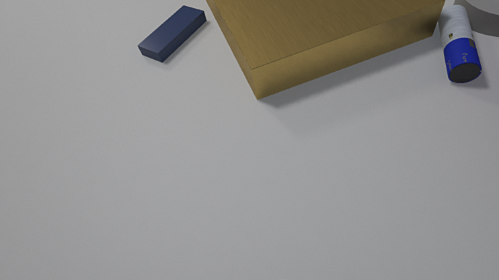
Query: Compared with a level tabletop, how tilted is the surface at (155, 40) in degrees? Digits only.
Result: 0
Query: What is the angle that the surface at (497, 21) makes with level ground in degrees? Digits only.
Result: 90
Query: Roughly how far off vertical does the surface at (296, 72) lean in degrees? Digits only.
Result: 0
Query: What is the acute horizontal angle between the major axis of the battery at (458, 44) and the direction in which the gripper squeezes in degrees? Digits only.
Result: 76
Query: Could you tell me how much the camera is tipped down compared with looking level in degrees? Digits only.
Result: 53
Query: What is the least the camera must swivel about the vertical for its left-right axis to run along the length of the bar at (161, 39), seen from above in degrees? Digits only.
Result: 56
